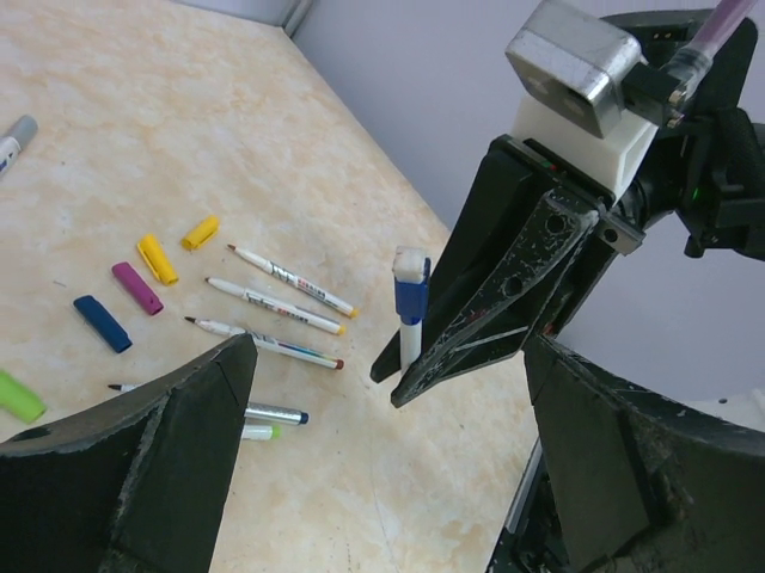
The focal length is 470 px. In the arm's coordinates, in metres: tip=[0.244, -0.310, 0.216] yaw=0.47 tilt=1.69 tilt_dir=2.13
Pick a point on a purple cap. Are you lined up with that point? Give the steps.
Purple cap: at (123, 271)
Spot straight below the gripper: (179, 539)
Error right in the image ≈ -0.097 m
Error up in the image ≈ 0.146 m
Image right, in the arm's axes = (cos(yaw), sin(yaw)) = (cos(0.47), sin(0.47)) = (0.892, 0.453)
Image up, in the arm's axes = (-sin(yaw), cos(yaw)) = (-0.453, 0.892)
Move = error right * image right + error up * image up = -0.097 * (0.892, 0.453) + 0.146 * (-0.453, 0.892) = (-0.153, 0.086) m
New position = tip + move = (0.244, -0.310) + (-0.153, 0.086) = (0.091, -0.224) m
Distance to move = sqrt((-0.153)^2 + 0.086^2) = 0.176 m
Lined up (within 0.02 m)? 0.176 >= 0.02, so no
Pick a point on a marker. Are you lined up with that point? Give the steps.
Marker: at (285, 309)
Spot straight below the gripper: (179, 539)
Error right in the image ≈ 0.023 m
Error up in the image ≈ 0.187 m
Image right, in the arm's axes = (cos(yaw), sin(yaw)) = (cos(0.47), sin(0.47)) = (0.892, 0.453)
Image up, in the arm's axes = (-sin(yaw), cos(yaw)) = (-0.453, 0.892)
Move = error right * image right + error up * image up = 0.023 * (0.892, 0.453) + 0.187 * (-0.453, 0.892) = (-0.064, 0.177) m
New position = tip + move = (0.244, -0.310) + (-0.064, 0.177) = (0.180, -0.133) m
Distance to move = sqrt((-0.064)^2 + 0.177^2) = 0.188 m
Lined up (within 0.02 m)? 0.188 >= 0.02, so no
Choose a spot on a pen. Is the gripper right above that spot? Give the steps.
Pen: at (267, 343)
Spot straight below the gripper: (179, 539)
Error right in the image ≈ 0.016 m
Error up in the image ≈ 0.146 m
Image right, in the arm's axes = (cos(yaw), sin(yaw)) = (cos(0.47), sin(0.47)) = (0.892, 0.453)
Image up, in the arm's axes = (-sin(yaw), cos(yaw)) = (-0.453, 0.892)
Move = error right * image right + error up * image up = 0.016 * (0.892, 0.453) + 0.146 * (-0.453, 0.892) = (-0.052, 0.137) m
New position = tip + move = (0.244, -0.310) + (-0.052, 0.137) = (0.192, -0.173) m
Distance to move = sqrt((-0.052)^2 + 0.137^2) = 0.147 m
Lined up (within 0.02 m)? 0.147 >= 0.02, so no
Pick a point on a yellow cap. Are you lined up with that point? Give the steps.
Yellow cap: at (150, 247)
Spot straight below the gripper: (179, 539)
Error right in the image ≈ -0.091 m
Error up in the image ≈ 0.177 m
Image right, in the arm's axes = (cos(yaw), sin(yaw)) = (cos(0.47), sin(0.47)) = (0.892, 0.453)
Image up, in the arm's axes = (-sin(yaw), cos(yaw)) = (-0.453, 0.892)
Move = error right * image right + error up * image up = -0.091 * (0.892, 0.453) + 0.177 * (-0.453, 0.892) = (-0.161, 0.117) m
New position = tip + move = (0.244, -0.310) + (-0.161, 0.117) = (0.083, -0.193) m
Distance to move = sqrt((-0.161)^2 + 0.117^2) = 0.199 m
Lined up (within 0.02 m)? 0.199 >= 0.02, so no
